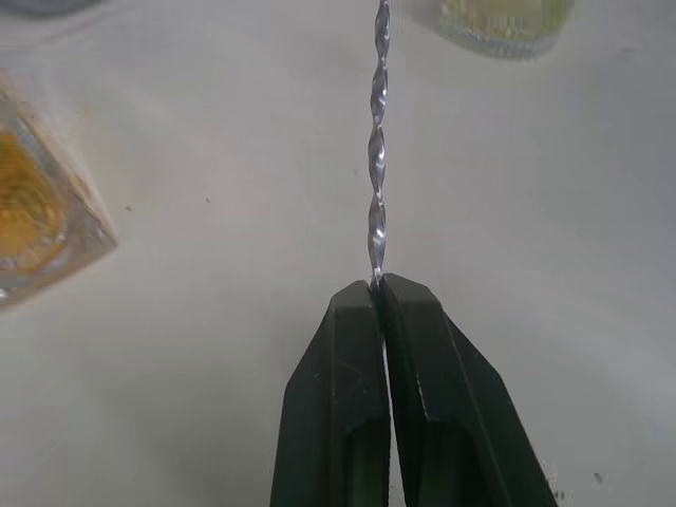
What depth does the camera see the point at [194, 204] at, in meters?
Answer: It's 0.160 meters away.
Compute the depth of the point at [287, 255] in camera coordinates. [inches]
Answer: 5.7 inches or so.
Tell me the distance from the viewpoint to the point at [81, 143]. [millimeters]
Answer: Maybe 176 millimeters.
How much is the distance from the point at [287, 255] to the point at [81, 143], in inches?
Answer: 4.3 inches
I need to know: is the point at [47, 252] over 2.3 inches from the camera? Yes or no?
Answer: yes
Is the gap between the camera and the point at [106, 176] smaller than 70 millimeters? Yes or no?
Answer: no
